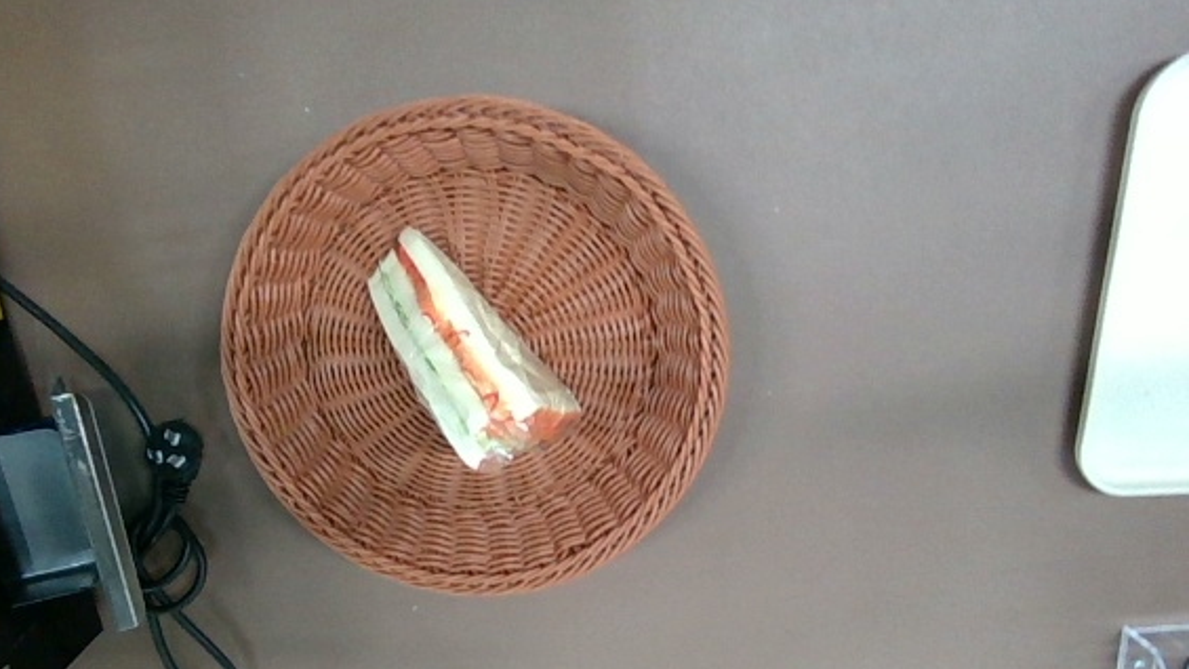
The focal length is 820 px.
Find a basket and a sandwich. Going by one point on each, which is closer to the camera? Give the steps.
Basket: at (642, 459), depth ~ 49.5 cm
Sandwich: at (470, 352), depth ~ 44.0 cm
Comparison: 44.0 < 49.5
Closer to the camera: sandwich
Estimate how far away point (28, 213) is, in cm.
50.4
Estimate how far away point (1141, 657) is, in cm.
55.8
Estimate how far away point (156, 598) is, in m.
0.549
